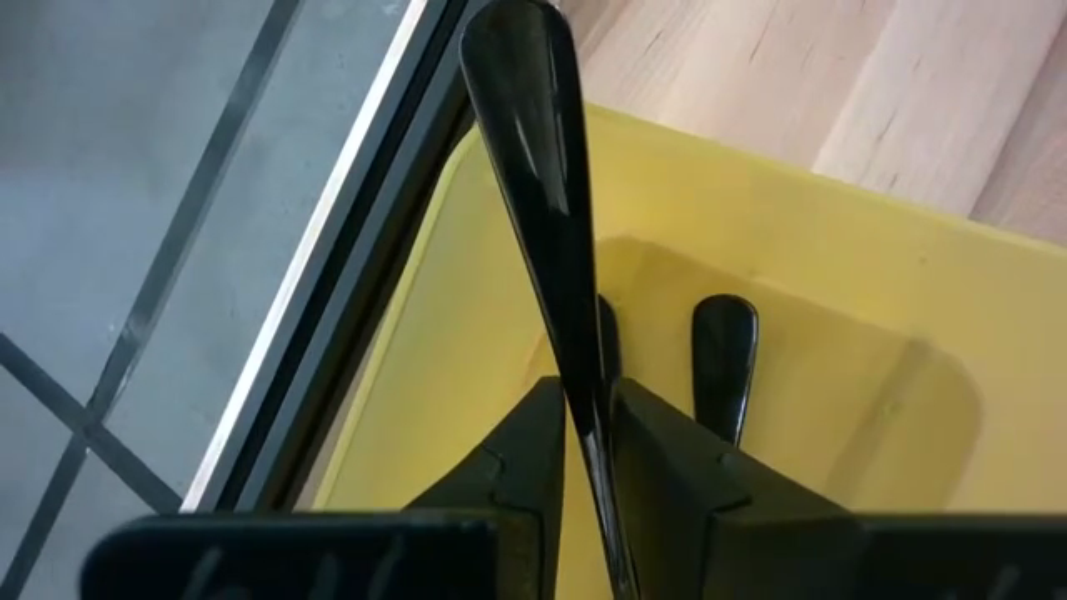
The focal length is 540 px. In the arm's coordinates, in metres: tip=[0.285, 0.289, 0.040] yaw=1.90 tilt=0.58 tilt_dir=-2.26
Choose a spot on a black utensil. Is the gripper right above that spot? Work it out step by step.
Black utensil: pixel (529, 150)
Where the gripper would land: (588, 399)
Offset right in the picture: about -0.002 m
Offset up in the picture: about 0.041 m
Picture right, in the arm's axes = (cos(yaw), sin(yaw)) = (cos(1.90), sin(1.90)) = (-0.323, 0.946)
Picture up, in the arm's axes = (-sin(yaw), cos(yaw)) = (-0.946, -0.323)
Move = offset right * picture right + offset up * picture up = -0.002 * (-0.323, 0.946) + 0.041 * (-0.946, -0.323) = (-0.038, -0.015) m
New position = tip + move = (0.285, 0.289) + (-0.038, -0.015) = (0.247, 0.274) m
Length of the move = sqrt((-0.038)^2 + (-0.015)^2) = 0.041 m
Lined up (within 0.02 m)? 0.041 >= 0.02, so no
